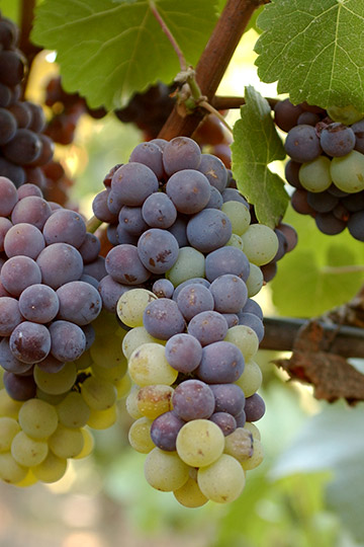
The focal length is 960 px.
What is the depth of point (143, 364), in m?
0.305
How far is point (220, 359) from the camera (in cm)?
29.9
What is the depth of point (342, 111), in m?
0.366
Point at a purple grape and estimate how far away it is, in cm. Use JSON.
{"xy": [220, 364], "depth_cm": 29.9}
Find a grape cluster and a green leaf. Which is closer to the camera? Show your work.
Grape cluster: pixel (187, 316), depth ≈ 31.2 cm
Green leaf: pixel (258, 159), depth ≈ 37.9 cm
Comparison: 31.2 < 37.9
Closer: grape cluster
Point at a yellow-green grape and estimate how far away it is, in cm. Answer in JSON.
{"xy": [221, 479], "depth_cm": 29.1}
